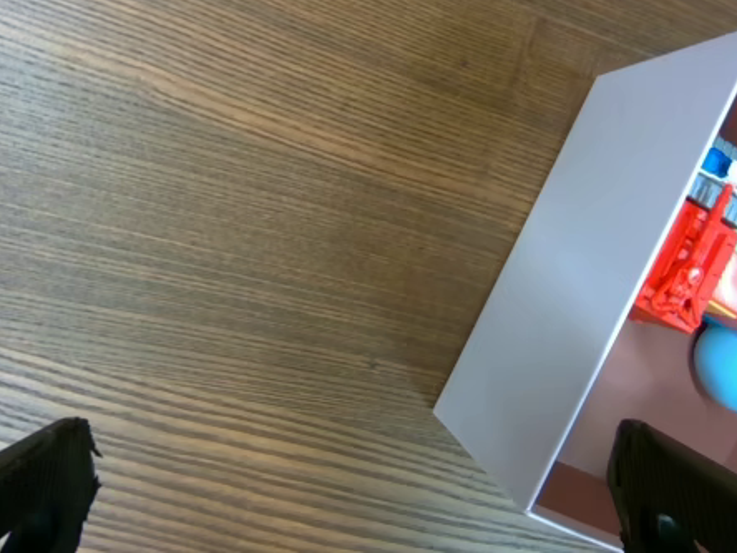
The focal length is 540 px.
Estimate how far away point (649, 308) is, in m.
0.21
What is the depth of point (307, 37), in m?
0.24
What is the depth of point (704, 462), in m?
0.07
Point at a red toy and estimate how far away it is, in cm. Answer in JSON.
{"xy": [673, 301], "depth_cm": 21.0}
